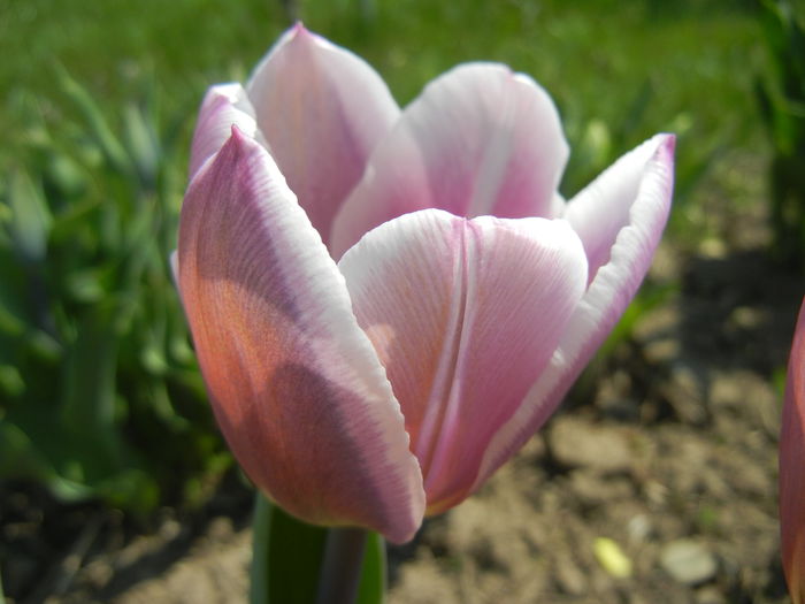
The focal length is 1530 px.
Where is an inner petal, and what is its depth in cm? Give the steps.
Location: (464, 327)
Edge pixels: (431, 511), (484, 216)
Size in the image = sqrt((484 - 431)^2 + (511 - 216)^2) = 300 px
Real size: about 3.6 cm
Depth = focal length * real size / size in the image = 1530 * 3.6 / 300 = 18.4 cm
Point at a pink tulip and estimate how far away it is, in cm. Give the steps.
Location: (398, 278)
Edge pixels: (237, 458), (550, 99)
Size in the image = sqrt((550 - 237)^2 + (458 - 99)^2) = 476 px
Real size: about 5.8 cm
Depth = focal length * real size / size in the image = 1530 * 5.8 / 476 = 18.6 cm
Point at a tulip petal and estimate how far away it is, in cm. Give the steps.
Location: (289, 352)
Edge pixels: (209, 162), (389, 538)
Size in the image = sqrt((389 - 209)^2 + (538 - 162)^2) = 417 px
Real size: about 4.9 cm
Depth = focal length * real size / size in the image = 1530 * 4.9 / 417 = 18.0 cm
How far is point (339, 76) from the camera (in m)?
0.230
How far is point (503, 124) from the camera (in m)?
0.225
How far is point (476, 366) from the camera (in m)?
0.185
